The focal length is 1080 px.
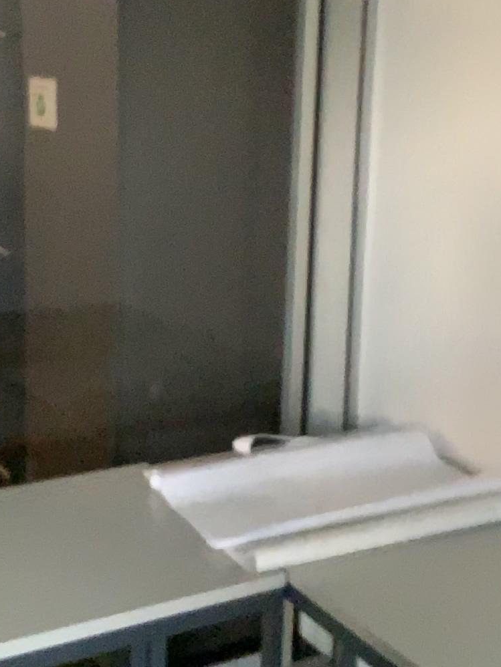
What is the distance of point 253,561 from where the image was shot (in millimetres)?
2023

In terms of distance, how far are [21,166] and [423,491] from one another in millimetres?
1585

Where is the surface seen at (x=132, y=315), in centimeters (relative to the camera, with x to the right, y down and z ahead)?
(-30, -5, 274)

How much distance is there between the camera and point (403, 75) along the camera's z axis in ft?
8.42

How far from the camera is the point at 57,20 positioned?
9.36ft

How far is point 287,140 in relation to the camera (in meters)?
2.80

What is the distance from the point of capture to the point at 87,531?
7.01ft

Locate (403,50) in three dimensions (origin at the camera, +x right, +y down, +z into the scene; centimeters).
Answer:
(37, -68, 256)

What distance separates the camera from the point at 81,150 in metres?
2.79

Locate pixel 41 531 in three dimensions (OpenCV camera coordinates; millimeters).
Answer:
(-407, 385, 2131)

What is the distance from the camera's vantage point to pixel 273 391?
3029mm

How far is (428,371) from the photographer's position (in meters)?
2.60

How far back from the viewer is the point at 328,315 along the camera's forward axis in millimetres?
2966
